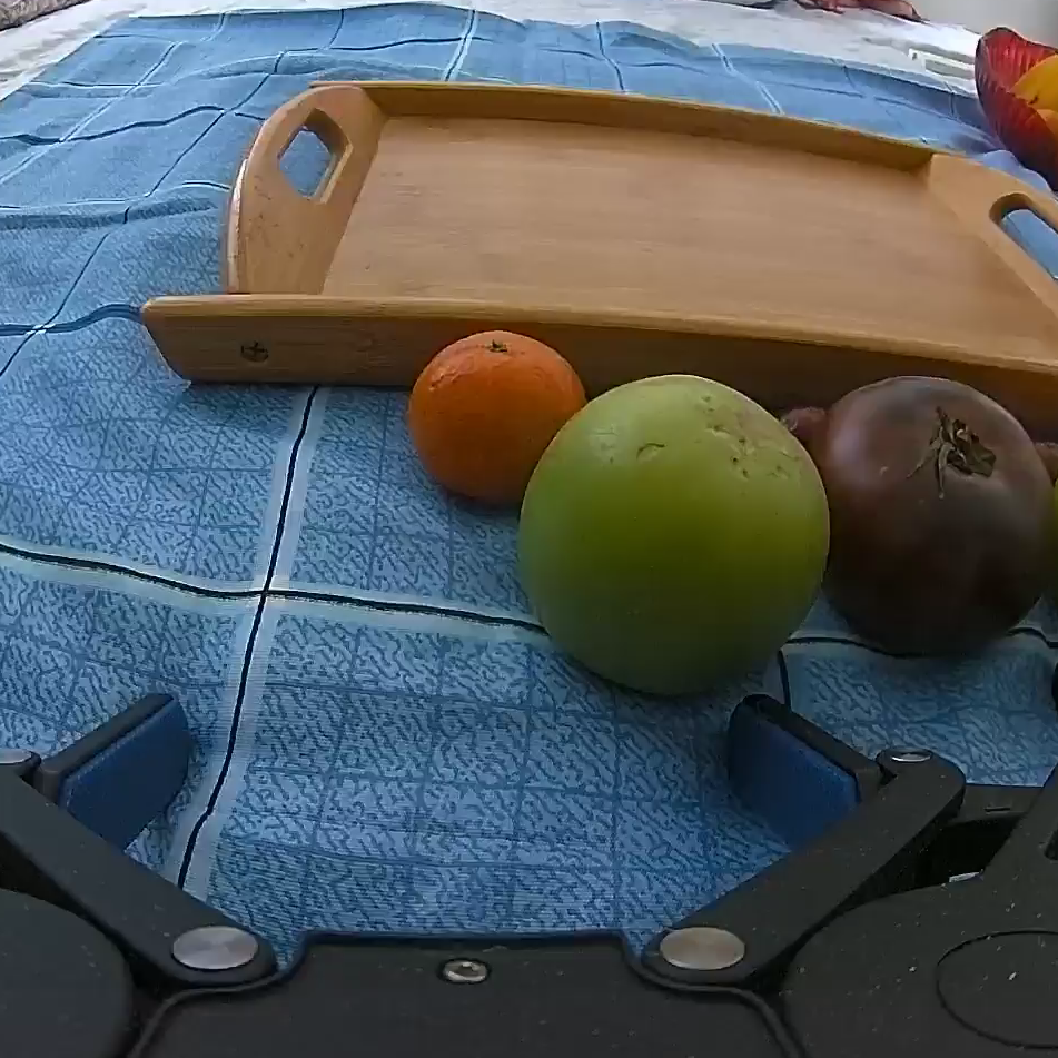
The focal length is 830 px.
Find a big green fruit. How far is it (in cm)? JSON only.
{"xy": [674, 535], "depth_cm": 13.0}
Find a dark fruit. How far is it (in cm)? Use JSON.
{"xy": [941, 513], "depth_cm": 14.7}
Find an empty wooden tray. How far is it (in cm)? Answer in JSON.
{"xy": [635, 229], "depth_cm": 30.3}
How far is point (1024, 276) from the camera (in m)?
0.307
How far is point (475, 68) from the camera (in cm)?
48.6
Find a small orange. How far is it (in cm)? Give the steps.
Location: (496, 415)
Edges: (438, 485), (535, 339)
Apparent span = √((535 − 438)² + (485 − 339)²) = 175 px
True span ≈ 4.0 cm
Distance = focal length × true span ÷ apparent span = 830 × 4.0 ÷ 175 = 19.0 cm
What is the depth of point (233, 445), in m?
0.204
